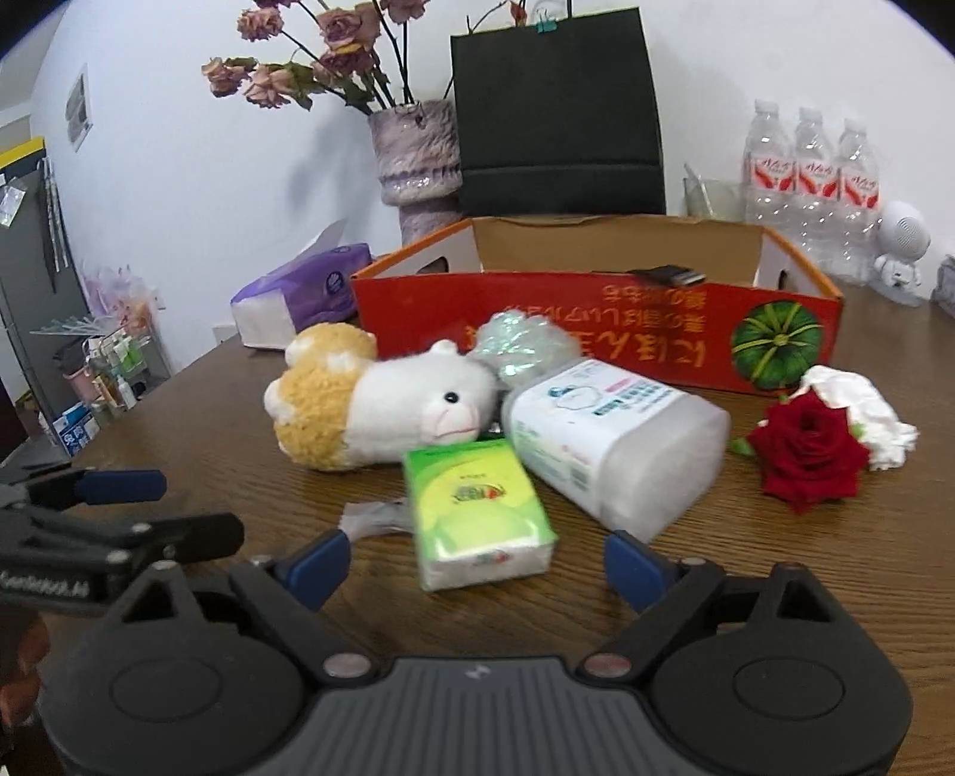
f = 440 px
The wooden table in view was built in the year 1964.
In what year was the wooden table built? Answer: In 1964
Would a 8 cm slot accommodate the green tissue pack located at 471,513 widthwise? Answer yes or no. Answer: Yes
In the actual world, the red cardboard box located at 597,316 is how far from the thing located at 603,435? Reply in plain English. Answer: The distance is about 11.2 cm.
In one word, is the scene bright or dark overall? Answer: Bright
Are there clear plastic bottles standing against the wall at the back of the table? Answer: Yes, clear plastic bottles with red and white labels stand there.
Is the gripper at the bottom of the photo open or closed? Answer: It is open, with its two blue-tipped jaws spread apart.
